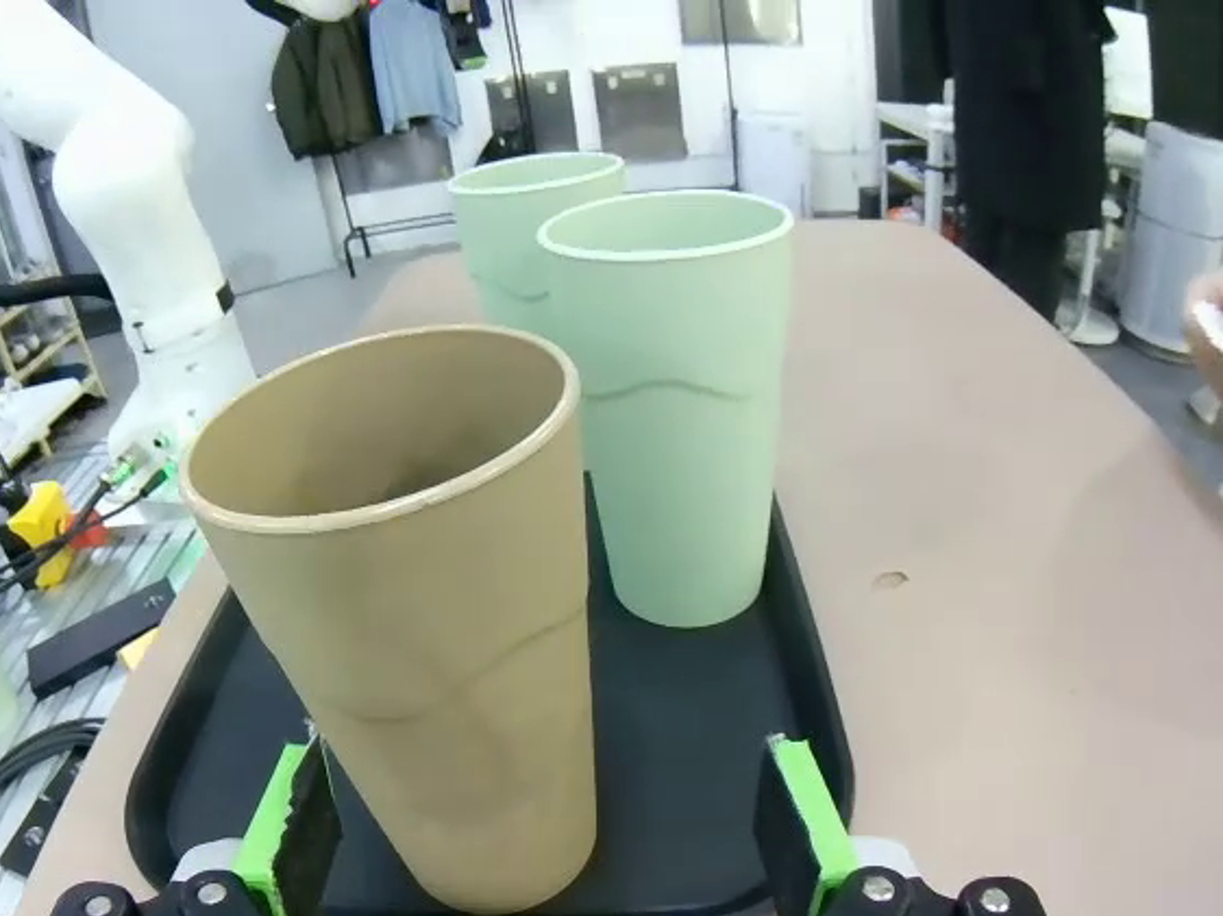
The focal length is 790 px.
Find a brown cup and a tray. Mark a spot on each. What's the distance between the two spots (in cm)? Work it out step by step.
Brown cup: at (379, 468), depth ≈ 21.1 cm
Tray: at (688, 701), depth ≈ 28.5 cm
Gap across the image ≈ 12.6 cm
Depth gap = 28.5 - 21.1 = 7.4 cm
Total distance = sqrt(gap across the image^2 + depth gap^2) = sqrt(12.6^2 + 7.4^2) = 14.6 cm
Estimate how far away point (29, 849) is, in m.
0.413
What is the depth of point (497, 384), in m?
0.190
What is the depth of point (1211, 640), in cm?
25.6
